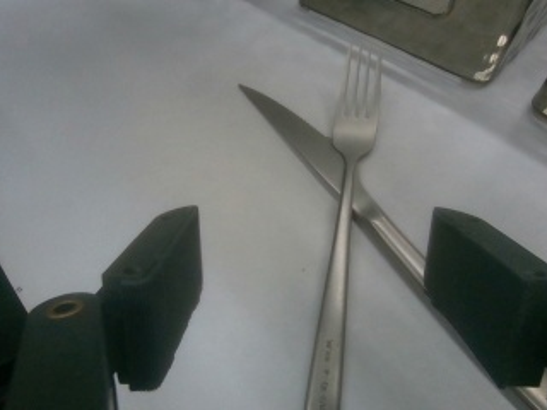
I'd like to know the distance between the steel knife @ 294,140 and the steel fork @ 352,128. Report lengths in centimetres. 3.3
Along the viewing direction, how far away is pixel 409,195, in centimetres? 18.5
Of pixel 388,301 and the steel knife @ 294,140, which one is farther from the camera? steel knife @ 294,140
distance from camera to the steel fork @ 352,128, in centimetres? 20.7
If I'm looking through this camera, how far away is pixel 185,55, in centimetres? 25.9
How far back from the lens is pixel 166,38, in centimetres? 27.1
Depth of pixel 176,40 from the viewer, in centimetres? 26.9
